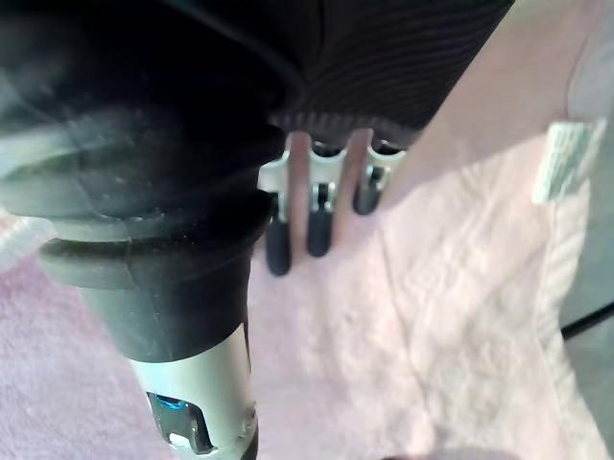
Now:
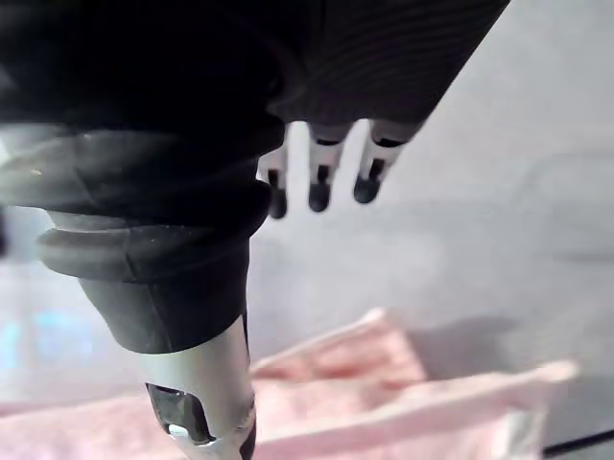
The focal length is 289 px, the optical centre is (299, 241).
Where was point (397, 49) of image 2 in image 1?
on the gripper
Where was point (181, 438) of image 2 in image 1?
on the gripper
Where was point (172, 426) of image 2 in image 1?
on the gripper
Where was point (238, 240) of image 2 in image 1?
on the gripper
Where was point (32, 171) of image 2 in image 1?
moved
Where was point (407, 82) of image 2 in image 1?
on the gripper
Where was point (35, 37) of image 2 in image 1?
on the gripper
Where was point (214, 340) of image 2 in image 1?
on the gripper
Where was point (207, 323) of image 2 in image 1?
on the gripper
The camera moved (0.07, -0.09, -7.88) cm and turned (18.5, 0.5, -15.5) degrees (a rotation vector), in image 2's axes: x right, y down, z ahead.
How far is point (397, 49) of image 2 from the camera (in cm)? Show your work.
Same point in image 1: it moves with the camera, so can't triangulate
Depth by eye ~ 6.0 cm
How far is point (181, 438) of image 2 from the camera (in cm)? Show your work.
Same point in image 1: it moves with the camera, so can't triangulate
Depth by eye ~ 8.5 cm
